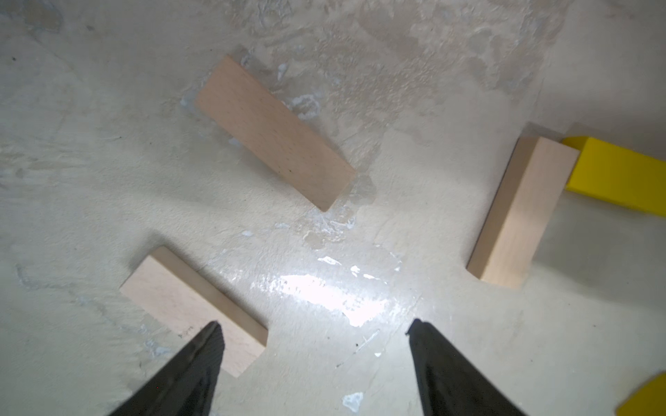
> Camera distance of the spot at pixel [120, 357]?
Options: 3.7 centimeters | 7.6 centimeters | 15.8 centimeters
15.8 centimeters
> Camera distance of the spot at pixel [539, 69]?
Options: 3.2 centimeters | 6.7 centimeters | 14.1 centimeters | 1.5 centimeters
14.1 centimeters
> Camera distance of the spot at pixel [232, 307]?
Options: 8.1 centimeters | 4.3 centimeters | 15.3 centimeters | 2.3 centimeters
15.3 centimeters
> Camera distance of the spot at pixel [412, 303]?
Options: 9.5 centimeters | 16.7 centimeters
16.7 centimeters
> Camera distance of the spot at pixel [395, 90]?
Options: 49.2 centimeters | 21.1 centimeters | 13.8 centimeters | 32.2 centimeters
13.8 centimeters
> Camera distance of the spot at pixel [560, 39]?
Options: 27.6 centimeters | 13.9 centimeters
13.9 centimeters
